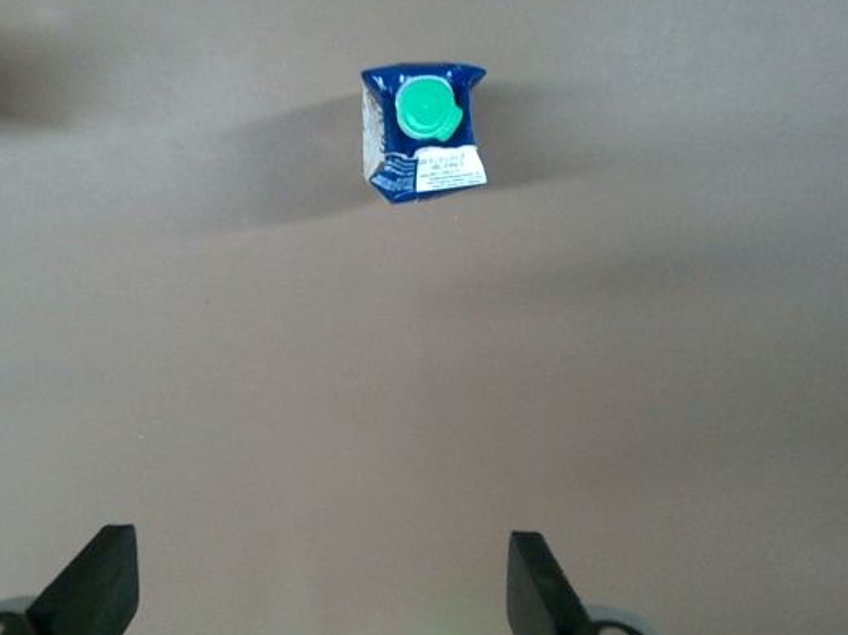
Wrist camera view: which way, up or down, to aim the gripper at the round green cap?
up
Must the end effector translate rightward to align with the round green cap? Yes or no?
yes
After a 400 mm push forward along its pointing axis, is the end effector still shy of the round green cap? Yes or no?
no
